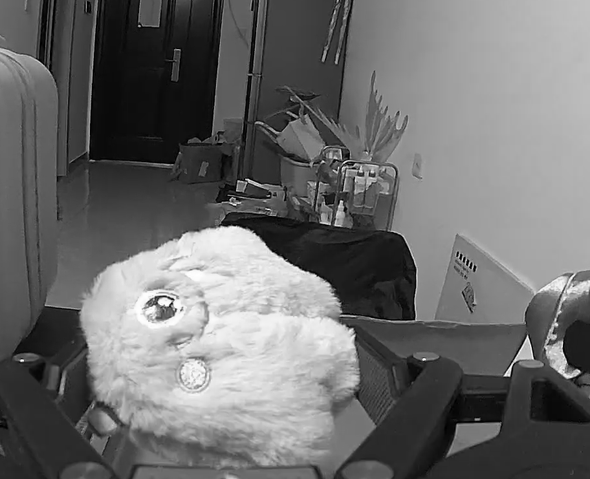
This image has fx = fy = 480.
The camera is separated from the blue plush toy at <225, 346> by 118 mm.
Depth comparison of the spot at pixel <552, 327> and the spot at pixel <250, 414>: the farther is the spot at pixel <552, 327>.
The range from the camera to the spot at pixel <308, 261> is 1124 mm.
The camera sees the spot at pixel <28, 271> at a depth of 311 mm.
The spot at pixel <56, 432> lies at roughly 68 mm from the camera.
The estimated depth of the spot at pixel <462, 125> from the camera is 1425 mm.
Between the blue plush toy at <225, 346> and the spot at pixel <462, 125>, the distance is 1465 mm.
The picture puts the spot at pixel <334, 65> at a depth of 2754 mm.
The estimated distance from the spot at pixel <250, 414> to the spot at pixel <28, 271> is 271 mm.
